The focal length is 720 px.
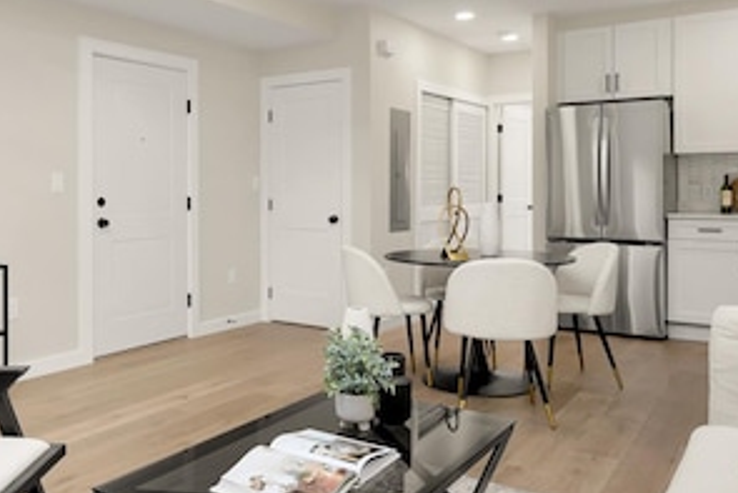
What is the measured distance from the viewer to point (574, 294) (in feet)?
15.4

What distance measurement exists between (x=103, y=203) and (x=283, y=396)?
71.3 inches

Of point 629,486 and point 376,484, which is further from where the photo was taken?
point 629,486

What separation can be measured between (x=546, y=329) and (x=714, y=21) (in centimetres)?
326

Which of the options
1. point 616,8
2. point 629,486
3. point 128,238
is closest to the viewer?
point 629,486

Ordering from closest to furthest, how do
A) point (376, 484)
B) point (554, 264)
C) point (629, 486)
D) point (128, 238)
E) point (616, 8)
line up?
1. point (376, 484)
2. point (629, 486)
3. point (554, 264)
4. point (128, 238)
5. point (616, 8)

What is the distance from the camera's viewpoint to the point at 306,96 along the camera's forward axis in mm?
5735

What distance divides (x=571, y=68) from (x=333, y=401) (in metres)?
4.57

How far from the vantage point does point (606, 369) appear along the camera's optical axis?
4.73 m

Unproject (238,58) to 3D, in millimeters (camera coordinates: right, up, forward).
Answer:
(-1066, 1524, 5676)

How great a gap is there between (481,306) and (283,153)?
9.24ft

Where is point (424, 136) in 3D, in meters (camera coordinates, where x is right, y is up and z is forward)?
(0.44, 0.96, 6.31)

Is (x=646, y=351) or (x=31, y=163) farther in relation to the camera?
(x=646, y=351)

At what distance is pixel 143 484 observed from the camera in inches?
63.8

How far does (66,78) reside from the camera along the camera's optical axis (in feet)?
13.9

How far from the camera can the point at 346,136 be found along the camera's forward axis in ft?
18.3

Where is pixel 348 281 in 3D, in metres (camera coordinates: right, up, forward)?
(-0.14, -0.19, 4.16)

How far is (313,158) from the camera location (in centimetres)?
573

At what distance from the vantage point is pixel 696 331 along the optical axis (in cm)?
562

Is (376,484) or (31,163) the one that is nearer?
(376,484)

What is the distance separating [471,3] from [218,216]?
8.23ft

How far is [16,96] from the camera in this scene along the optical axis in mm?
3948

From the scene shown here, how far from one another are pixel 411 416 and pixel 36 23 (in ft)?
11.0
